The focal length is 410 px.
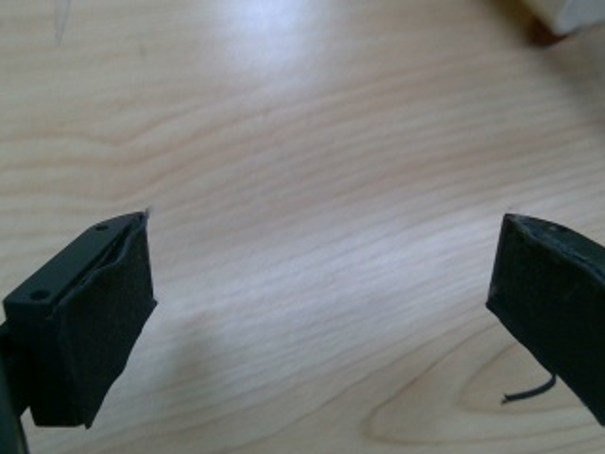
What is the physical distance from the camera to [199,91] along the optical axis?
16.5 centimetres

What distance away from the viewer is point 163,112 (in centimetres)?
15.8

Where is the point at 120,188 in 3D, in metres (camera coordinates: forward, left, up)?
(0.140, 0.064, 0.014)

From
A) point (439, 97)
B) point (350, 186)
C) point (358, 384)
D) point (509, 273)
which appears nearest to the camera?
point (509, 273)

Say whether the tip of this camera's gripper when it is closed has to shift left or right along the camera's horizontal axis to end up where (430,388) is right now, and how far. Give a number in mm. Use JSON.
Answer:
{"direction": "right", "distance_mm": 32}

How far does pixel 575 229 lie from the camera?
0.146 m

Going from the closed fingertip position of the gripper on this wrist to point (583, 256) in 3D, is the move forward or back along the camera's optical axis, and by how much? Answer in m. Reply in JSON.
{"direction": "back", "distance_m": 0.040}

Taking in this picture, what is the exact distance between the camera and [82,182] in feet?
0.461

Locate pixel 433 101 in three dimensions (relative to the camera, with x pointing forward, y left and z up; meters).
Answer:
(0.171, -0.054, 0.052)

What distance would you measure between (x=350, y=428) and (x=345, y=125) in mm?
106

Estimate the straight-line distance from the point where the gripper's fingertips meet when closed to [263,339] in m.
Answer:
0.030

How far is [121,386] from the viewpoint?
0.362ft

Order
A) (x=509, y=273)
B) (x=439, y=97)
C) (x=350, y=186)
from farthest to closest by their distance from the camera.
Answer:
(x=439, y=97)
(x=350, y=186)
(x=509, y=273)

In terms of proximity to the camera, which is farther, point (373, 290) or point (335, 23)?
point (335, 23)

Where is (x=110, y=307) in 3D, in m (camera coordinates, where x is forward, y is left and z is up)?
(0.073, 0.035, -0.015)

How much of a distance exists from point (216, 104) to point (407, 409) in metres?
0.127

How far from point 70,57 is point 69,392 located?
15.8cm

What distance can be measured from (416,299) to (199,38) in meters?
0.143

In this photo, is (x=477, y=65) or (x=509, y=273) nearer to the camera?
(x=509, y=273)

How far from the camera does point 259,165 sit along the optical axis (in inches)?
5.87

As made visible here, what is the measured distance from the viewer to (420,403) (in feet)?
0.377

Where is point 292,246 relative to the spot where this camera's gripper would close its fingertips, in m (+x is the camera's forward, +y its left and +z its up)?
(0.021, 0.007, 0.001)

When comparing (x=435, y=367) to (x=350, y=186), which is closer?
(x=435, y=367)

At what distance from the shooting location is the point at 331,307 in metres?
0.126

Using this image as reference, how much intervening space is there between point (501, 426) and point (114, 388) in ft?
0.350

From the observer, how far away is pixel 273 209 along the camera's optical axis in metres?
0.141

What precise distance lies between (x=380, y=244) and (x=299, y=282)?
30 mm
